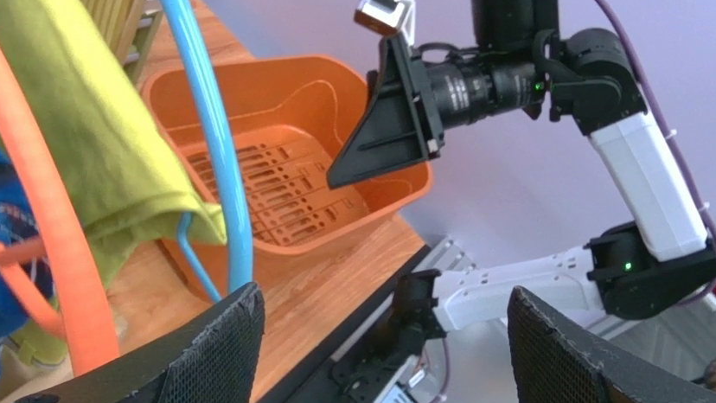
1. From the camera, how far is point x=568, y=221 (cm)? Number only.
89.5
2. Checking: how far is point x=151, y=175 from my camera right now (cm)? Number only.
27.2
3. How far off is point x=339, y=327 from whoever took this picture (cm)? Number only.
79.7
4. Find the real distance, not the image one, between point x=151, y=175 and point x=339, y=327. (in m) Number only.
0.563
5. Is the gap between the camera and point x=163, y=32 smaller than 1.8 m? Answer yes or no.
Yes.
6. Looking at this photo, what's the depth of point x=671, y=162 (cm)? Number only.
49.0
